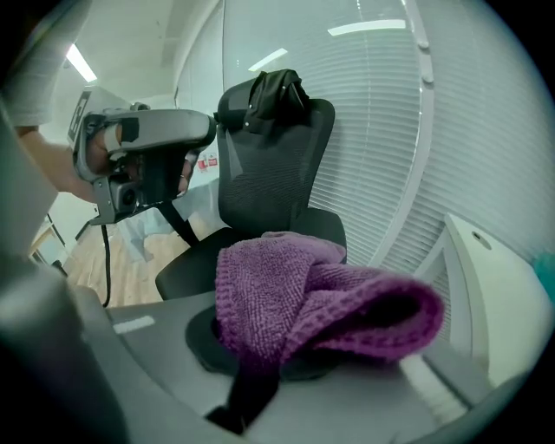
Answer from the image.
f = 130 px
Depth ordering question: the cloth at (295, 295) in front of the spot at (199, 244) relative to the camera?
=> Yes.
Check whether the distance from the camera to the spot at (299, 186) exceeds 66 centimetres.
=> No.
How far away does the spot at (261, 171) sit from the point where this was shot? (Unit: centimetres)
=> 50.4 centimetres.
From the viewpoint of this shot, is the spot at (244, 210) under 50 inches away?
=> Yes.
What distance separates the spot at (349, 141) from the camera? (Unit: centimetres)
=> 38.4 centimetres.
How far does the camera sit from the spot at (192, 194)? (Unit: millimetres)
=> 582 millimetres.
